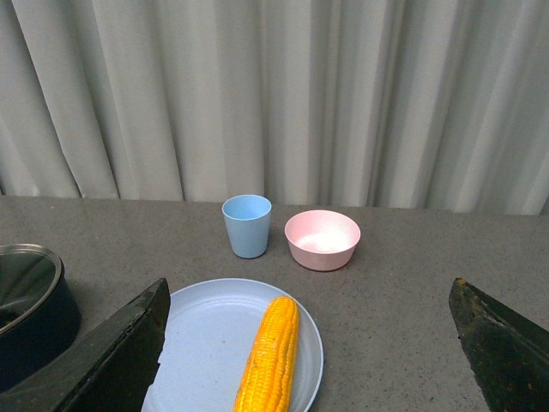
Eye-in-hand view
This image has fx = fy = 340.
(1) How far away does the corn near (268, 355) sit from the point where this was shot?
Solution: 34 cm
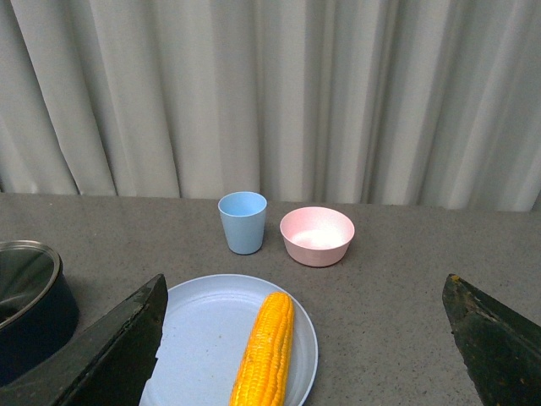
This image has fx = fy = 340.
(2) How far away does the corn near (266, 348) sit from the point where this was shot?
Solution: 34 cm
